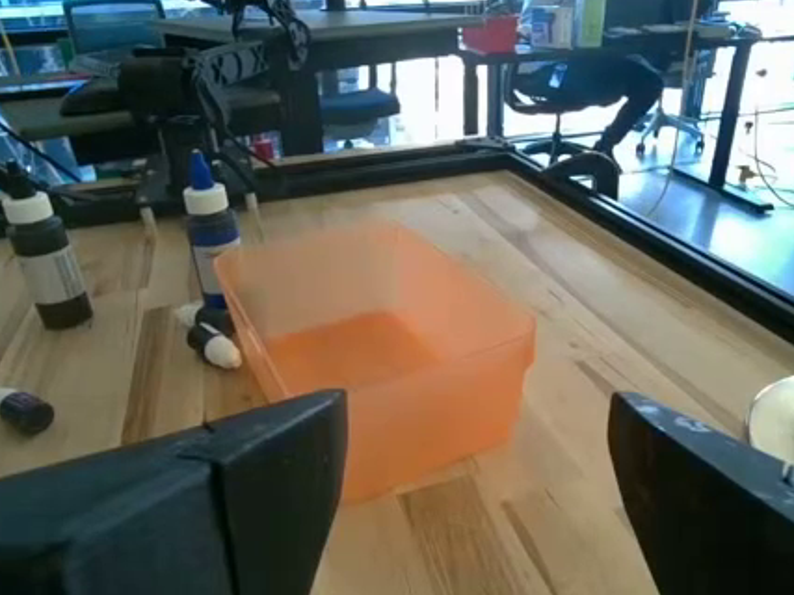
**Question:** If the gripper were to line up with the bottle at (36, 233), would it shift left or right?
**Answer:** Left

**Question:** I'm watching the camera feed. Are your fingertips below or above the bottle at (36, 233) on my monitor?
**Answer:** Below

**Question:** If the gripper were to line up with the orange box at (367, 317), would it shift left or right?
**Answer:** Left

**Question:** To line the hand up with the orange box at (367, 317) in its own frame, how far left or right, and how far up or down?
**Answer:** Left: 0.056 m, then down: 0.094 m

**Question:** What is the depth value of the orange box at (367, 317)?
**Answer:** ~0.418 m

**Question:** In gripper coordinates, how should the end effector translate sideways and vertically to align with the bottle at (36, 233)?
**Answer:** Left: 0.275 m, then down: 0.035 m

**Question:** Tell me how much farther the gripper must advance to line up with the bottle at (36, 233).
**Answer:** ~0.294 m

